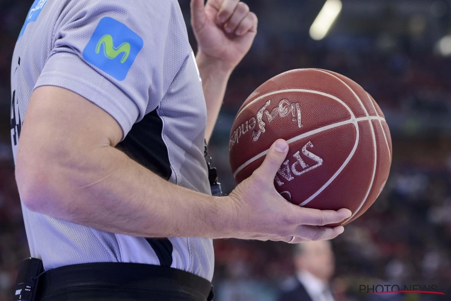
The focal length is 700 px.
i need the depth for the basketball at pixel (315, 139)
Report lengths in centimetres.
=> 101.6
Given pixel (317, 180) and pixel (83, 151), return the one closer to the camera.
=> pixel (83, 151)
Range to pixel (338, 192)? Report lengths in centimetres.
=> 102.3
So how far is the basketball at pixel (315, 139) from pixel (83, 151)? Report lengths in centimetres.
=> 36.1
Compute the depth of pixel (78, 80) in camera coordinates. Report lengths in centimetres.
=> 82.0
